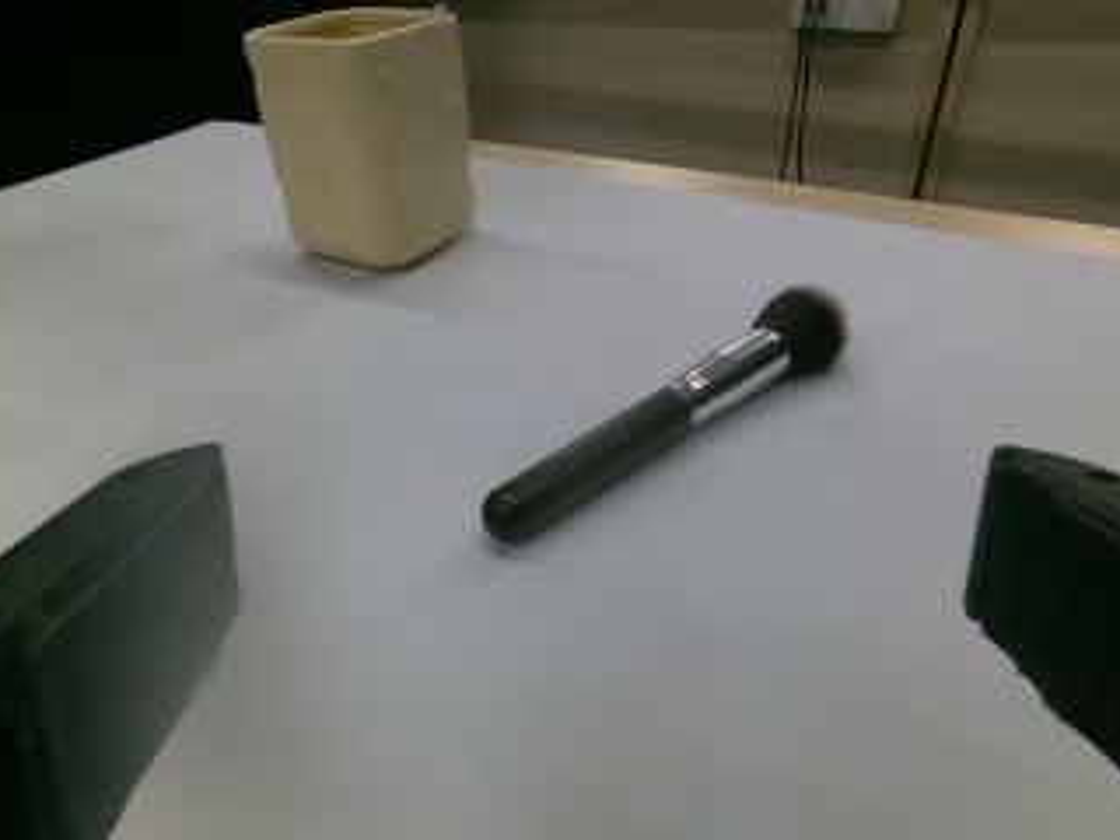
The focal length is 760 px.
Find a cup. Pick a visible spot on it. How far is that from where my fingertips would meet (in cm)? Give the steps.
Where the fingertips would meet: pixel (591, 463), depth: about 11.2 cm
Cup: pixel (358, 68), depth: about 32.3 cm
Ahead = object depth - fingertip depth = 32.3 - 11.2 = 21.1 cm
Right of the fingertips: about -8.2 cm
Down from the fingertips: about -15.6 cm
Distance = sqrt(ahead^2 + right^2 + down^2) = sqrt(21.1^2 + (-8.2)^2 + (-15.6)^2) = 27.5 cm
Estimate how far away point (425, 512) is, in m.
0.238
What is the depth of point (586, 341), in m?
0.319
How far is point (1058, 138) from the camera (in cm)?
125.2
